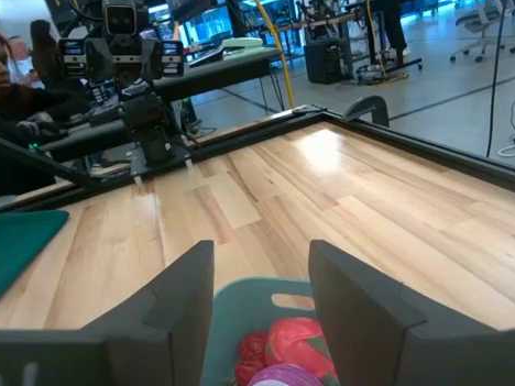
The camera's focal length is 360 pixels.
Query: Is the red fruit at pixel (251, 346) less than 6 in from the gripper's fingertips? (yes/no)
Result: no
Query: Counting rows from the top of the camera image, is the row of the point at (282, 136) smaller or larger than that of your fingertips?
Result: smaller
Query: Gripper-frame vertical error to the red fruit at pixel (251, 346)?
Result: down 5.9 in
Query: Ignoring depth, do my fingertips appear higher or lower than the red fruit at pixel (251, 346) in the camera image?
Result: higher
